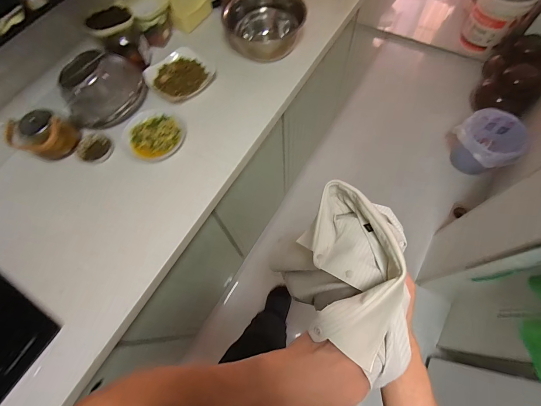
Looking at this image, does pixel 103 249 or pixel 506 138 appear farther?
pixel 506 138

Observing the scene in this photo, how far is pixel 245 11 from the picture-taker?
32.98 inches

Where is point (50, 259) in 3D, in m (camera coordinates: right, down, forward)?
(-0.509, 0.131, 0.635)

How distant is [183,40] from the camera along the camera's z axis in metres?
0.963

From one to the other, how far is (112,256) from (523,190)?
1181 millimetres

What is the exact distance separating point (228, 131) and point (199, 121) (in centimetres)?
9.0

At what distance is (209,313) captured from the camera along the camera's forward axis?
4.204 ft

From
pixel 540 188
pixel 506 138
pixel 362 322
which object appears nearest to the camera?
pixel 362 322

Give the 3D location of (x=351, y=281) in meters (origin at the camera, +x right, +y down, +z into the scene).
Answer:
(0.106, 0.103, 0.357)

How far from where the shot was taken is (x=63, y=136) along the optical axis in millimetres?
772

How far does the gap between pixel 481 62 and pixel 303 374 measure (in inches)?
91.87

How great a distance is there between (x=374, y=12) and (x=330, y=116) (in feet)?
3.121

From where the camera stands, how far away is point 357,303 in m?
0.301

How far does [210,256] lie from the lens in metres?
1.148

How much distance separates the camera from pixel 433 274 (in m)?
1.226

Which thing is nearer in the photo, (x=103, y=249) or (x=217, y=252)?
(x=103, y=249)

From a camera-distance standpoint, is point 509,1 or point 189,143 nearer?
point 189,143

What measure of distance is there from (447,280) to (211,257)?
0.987 m

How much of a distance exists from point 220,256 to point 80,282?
608 millimetres

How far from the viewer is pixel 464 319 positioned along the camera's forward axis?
1.092 m

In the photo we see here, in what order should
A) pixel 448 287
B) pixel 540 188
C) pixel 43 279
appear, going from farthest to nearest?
pixel 448 287
pixel 540 188
pixel 43 279

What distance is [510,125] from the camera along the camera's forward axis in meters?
1.405

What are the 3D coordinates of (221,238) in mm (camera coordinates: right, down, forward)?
(-209, 152, 1170)
